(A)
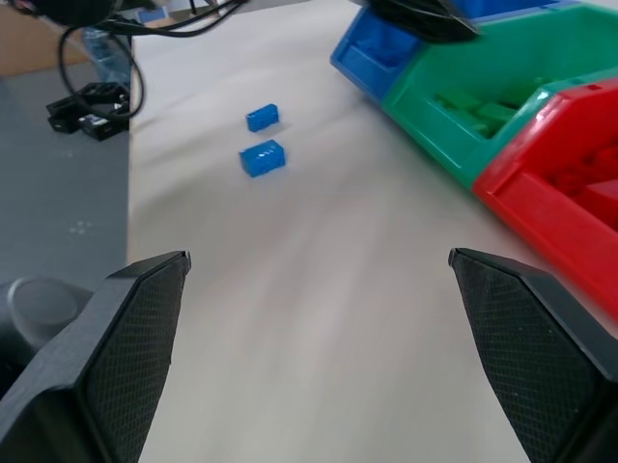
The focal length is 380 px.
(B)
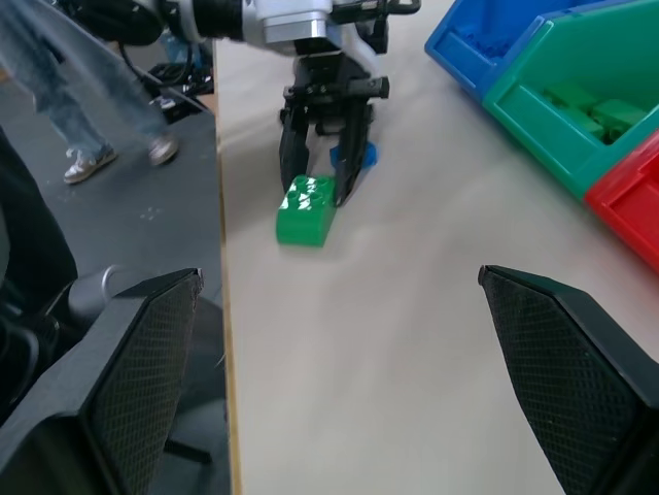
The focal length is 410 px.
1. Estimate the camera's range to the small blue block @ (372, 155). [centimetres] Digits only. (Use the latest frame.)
30.7
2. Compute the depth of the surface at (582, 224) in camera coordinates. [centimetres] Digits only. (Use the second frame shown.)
24.0
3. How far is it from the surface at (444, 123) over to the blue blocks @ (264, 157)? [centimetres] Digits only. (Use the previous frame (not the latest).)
13.3
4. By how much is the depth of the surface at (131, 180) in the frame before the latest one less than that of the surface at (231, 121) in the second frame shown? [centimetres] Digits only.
8.6
